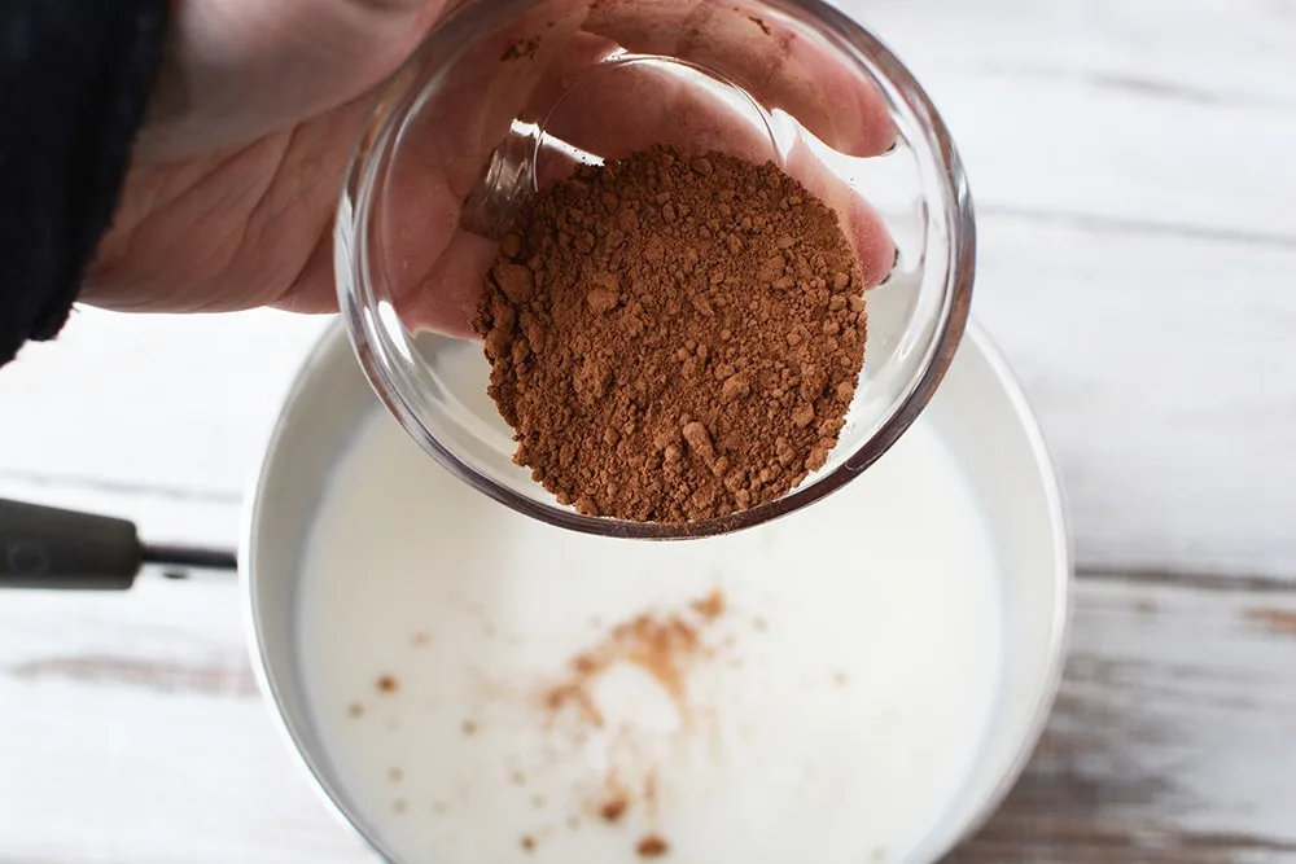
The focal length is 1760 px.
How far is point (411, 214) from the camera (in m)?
0.287
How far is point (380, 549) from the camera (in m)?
0.351
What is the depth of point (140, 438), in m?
0.354
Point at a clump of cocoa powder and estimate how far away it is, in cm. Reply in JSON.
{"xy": [675, 337], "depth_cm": 27.5}
